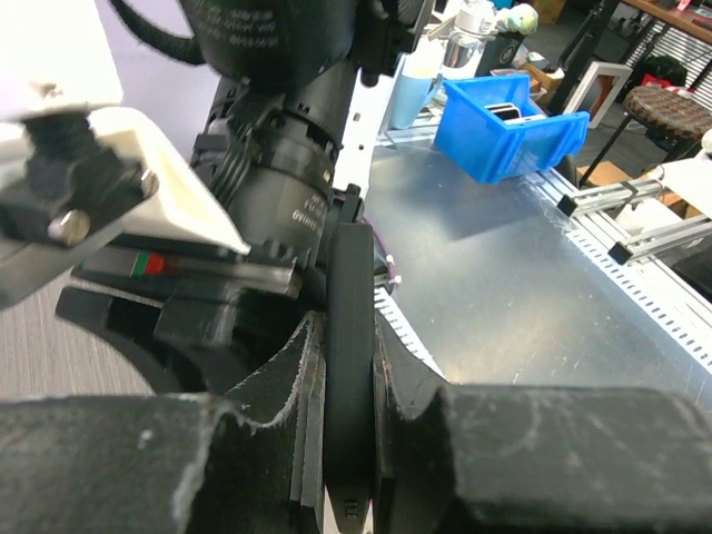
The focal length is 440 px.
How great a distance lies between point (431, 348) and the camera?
0.481m

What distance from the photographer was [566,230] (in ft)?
2.249

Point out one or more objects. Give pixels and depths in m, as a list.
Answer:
- phone (349, 278): 0.114 m

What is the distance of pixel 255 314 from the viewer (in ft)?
0.416

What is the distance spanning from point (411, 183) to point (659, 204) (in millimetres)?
492

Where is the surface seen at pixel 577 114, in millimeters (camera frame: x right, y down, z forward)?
(365, -257, 716)

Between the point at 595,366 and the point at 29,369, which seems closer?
the point at 29,369

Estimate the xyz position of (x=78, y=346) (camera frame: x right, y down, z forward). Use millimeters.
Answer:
(-261, 72, 405)

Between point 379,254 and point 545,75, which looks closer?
point 379,254

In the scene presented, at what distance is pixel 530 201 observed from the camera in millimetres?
724

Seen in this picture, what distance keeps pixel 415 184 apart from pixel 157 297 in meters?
0.604

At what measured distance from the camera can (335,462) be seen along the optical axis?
96mm

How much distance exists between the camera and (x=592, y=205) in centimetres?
72.4

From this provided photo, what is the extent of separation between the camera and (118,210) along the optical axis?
86 mm

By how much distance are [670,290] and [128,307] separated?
736 millimetres

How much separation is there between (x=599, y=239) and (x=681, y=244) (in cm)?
16.8

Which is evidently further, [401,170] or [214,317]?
[401,170]

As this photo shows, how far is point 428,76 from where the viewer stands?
741 millimetres
